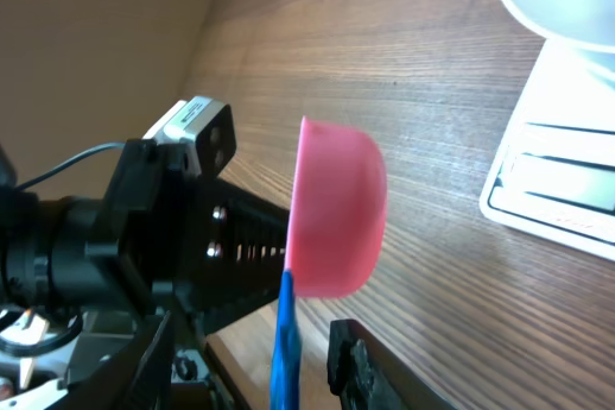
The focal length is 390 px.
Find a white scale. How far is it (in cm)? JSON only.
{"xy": [563, 183], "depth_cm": 21.1}
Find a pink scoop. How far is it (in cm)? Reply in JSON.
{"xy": [338, 207], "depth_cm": 13.0}
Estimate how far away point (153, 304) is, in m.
0.168
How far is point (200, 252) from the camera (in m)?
0.165
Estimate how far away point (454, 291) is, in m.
0.262
